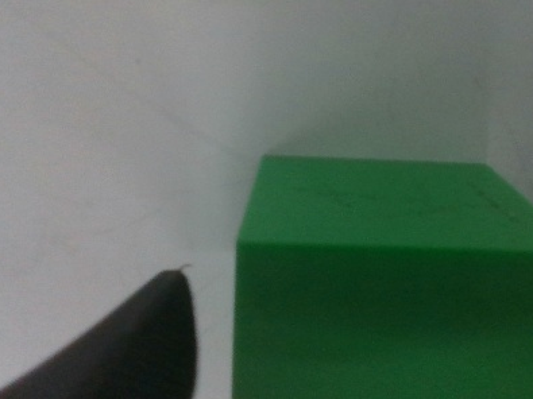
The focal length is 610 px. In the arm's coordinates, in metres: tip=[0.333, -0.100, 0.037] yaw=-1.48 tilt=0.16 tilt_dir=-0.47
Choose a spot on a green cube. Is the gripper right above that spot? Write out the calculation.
Green cube: at (409, 271)
Spot straight below the gripper: (376, 306)
Error right in the picture ≈ 0.003 m
Error up in the picture ≈ 0.016 m
Picture right, in the arm's axes = (cos(yaw), sin(yaw)) = (cos(-1.48), sin(-1.48)) = (0.091, -0.996)
Picture up, in the arm's axes = (-sin(yaw), cos(yaw)) = (0.996, 0.091)
Move = error right × picture right + error up × picture up = 0.003 × (0.091, -0.996) + 0.016 × (0.996, 0.091) = (0.016, -0.002) m
Goal = tip + move = (0.333, -0.100) + (0.016, -0.002) = (0.349, -0.102) m
Distance to move = √(0.016² + (-0.002)²) = 0.016 m
Lined up (within 0.02 m)? 0.016 < 0.02, so yes
